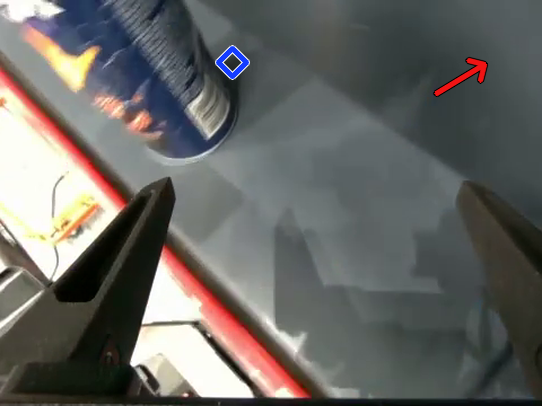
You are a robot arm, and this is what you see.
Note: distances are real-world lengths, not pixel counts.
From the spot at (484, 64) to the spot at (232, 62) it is 17 cm.
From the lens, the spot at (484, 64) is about 23 cm away.
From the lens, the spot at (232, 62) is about 27 cm away.
